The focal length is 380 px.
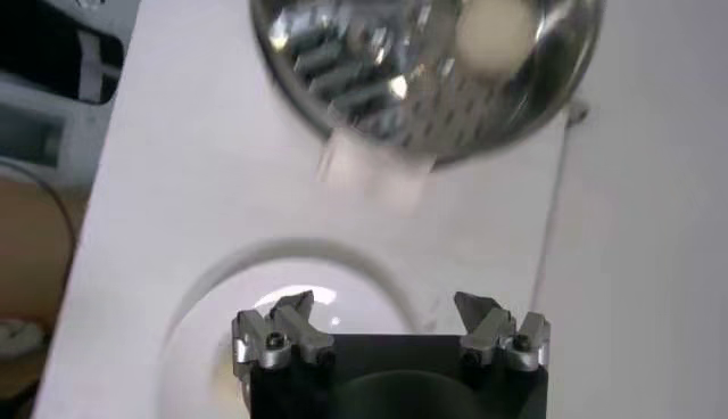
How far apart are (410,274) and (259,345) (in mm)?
385

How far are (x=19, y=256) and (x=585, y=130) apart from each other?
132.1cm

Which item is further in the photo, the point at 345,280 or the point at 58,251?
the point at 58,251

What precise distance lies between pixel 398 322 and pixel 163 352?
293 mm

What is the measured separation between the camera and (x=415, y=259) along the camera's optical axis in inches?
20.54

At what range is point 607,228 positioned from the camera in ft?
1.843

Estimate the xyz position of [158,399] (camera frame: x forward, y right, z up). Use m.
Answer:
(0.440, -0.247, -0.218)

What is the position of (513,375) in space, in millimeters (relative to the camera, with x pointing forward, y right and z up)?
(144, 56, -62)

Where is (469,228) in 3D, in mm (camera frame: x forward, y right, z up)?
(558, 149, -21)

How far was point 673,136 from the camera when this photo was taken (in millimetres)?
577

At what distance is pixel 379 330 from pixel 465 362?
0.370m

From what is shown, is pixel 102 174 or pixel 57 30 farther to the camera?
pixel 57 30

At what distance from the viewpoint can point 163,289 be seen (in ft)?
1.473

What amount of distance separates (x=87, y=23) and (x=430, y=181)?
88.9 centimetres

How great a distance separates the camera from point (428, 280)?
1.720 ft

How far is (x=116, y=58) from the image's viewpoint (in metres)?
0.878

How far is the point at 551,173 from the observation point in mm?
585

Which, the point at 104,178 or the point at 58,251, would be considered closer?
the point at 104,178

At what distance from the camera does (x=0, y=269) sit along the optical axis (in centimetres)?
97.2

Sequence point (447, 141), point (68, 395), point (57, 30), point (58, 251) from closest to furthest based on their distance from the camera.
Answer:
1. point (447, 141)
2. point (68, 395)
3. point (57, 30)
4. point (58, 251)

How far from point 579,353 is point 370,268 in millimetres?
336

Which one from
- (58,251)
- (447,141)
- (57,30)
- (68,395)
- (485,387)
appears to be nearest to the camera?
(485,387)

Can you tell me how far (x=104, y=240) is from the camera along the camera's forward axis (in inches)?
17.17
